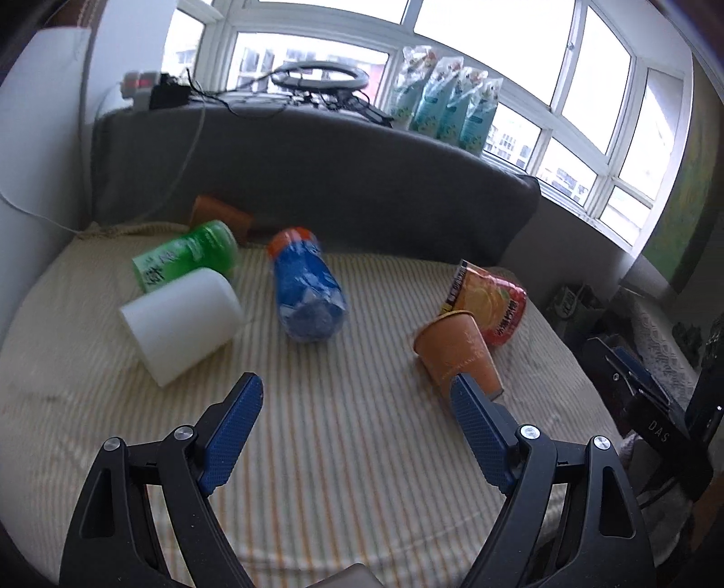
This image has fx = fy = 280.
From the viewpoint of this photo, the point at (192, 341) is 18 cm away.
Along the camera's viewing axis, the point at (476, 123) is 51 cm out.
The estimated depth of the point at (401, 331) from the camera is 32 cm.
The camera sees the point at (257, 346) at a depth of 25 cm.
